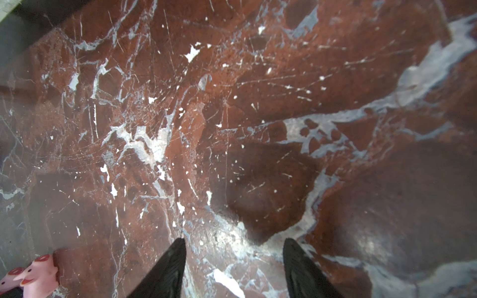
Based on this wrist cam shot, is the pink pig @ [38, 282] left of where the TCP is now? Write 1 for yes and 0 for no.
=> 1
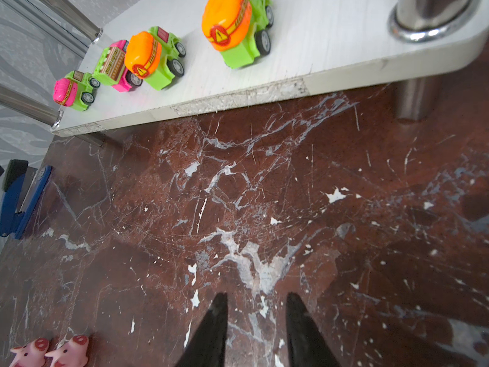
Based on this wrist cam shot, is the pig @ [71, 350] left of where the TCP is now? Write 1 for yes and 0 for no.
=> 1
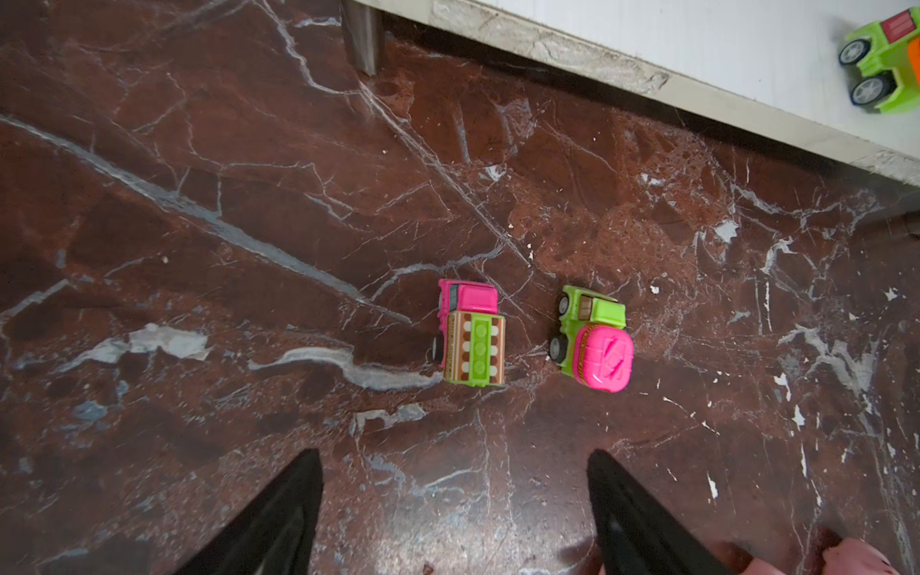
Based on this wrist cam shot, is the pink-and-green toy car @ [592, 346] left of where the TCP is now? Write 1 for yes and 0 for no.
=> 0
